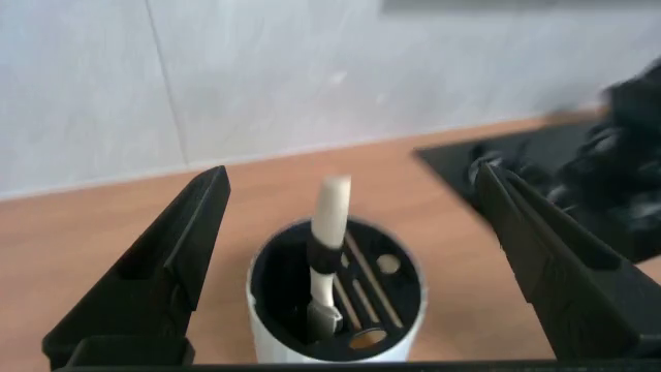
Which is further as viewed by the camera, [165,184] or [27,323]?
[165,184]

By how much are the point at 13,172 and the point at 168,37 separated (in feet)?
1.270

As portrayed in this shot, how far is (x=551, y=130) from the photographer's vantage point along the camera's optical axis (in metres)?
1.014

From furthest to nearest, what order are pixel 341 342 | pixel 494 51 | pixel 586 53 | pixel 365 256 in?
pixel 586 53 > pixel 494 51 > pixel 365 256 > pixel 341 342

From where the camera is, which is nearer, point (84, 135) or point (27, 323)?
point (27, 323)

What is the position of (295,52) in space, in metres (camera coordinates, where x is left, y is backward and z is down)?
(0.067, -0.667, -0.276)

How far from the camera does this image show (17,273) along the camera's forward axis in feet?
1.525

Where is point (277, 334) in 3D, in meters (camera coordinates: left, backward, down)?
(0.035, -0.225, 0.097)

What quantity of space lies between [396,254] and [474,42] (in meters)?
0.729

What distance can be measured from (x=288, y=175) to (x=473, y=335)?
447 millimetres

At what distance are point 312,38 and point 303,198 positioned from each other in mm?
318

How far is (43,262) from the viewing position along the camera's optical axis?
0.482 metres

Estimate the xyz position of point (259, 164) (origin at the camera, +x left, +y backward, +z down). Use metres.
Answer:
(0.152, -0.734, -0.056)

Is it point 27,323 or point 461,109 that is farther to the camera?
point 461,109

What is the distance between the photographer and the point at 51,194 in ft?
1.964

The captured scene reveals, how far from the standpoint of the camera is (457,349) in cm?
43.8

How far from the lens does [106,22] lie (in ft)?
1.729

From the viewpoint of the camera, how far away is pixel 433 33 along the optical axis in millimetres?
755

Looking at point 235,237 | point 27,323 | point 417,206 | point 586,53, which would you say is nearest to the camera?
point 27,323

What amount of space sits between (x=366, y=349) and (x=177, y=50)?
588 mm

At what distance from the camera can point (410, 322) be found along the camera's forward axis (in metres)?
0.242

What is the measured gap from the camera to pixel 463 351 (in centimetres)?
43.6

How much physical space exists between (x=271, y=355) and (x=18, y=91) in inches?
24.58
